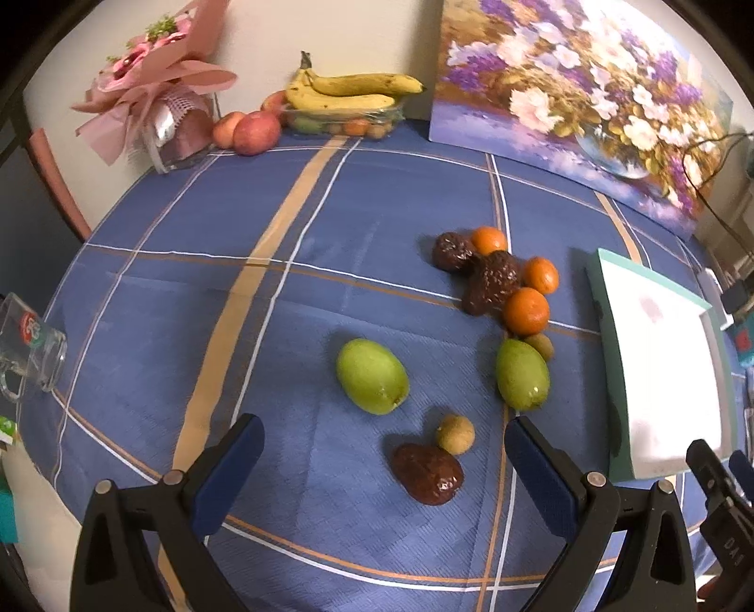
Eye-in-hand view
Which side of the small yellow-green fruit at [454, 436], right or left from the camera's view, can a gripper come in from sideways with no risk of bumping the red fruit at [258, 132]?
Right.
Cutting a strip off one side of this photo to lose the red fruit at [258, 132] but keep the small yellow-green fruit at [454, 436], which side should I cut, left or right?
Left.
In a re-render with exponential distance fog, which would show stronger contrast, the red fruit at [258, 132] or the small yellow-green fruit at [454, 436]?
The small yellow-green fruit.
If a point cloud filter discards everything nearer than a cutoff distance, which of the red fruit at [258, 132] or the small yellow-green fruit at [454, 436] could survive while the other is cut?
The red fruit.
